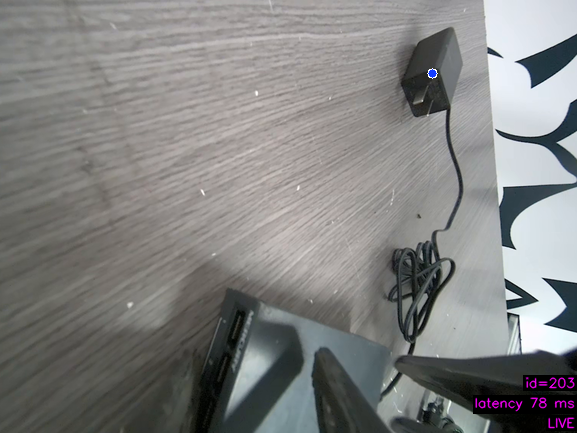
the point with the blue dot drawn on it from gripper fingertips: 217 millimeters.
